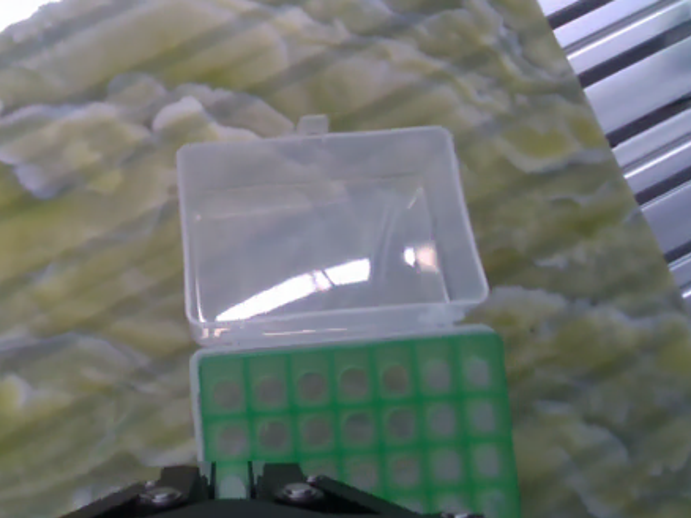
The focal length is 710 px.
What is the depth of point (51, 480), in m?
0.403
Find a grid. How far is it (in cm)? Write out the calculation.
Location: (385, 411)
Edge pixels: (214, 461), (510, 436)
Apparent span = √((510 − 214)² + (461 − 436)²) = 297 px
Real span ≈ 11.6 cm
Distance from the camera = focal length × real span / apparent span = 710 × 11.6 / 297 = 27.7 cm
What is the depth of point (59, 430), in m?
0.405
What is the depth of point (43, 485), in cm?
40.3
